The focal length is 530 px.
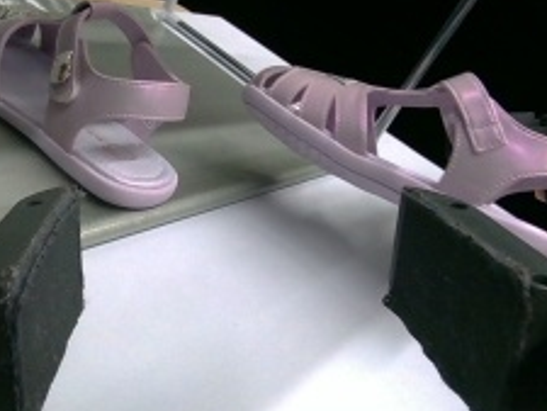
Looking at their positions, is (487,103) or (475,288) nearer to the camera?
(475,288)

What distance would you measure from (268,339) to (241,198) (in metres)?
0.11

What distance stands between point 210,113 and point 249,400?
242mm

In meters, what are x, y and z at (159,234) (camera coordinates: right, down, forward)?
(-0.056, 0.014, 0.253)

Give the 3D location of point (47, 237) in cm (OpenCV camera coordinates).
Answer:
(-3.6, 0.5, 8.1)

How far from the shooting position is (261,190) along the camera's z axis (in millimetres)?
336

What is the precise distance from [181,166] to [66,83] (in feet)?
0.32

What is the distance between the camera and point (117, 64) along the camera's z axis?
15.21 inches

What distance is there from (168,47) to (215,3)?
1.14m

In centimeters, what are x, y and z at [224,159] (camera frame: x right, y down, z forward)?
(-3.3, -3.0, 34.3)

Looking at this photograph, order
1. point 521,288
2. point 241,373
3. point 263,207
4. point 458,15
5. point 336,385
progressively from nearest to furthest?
point 521,288
point 241,373
point 336,385
point 263,207
point 458,15

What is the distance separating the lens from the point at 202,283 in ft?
0.79

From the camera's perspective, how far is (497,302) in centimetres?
8.6

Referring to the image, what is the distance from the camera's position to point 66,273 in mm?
91

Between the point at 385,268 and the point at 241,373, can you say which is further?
the point at 385,268

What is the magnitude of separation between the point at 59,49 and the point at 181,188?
0.10m

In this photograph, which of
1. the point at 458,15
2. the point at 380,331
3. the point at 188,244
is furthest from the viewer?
the point at 458,15

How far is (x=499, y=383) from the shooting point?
86 millimetres

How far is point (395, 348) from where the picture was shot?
0.28 metres

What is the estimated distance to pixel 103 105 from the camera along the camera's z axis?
0.22 metres

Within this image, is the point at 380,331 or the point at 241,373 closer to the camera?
the point at 241,373

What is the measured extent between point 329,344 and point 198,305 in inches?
2.62

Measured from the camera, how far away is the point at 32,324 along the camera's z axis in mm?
73
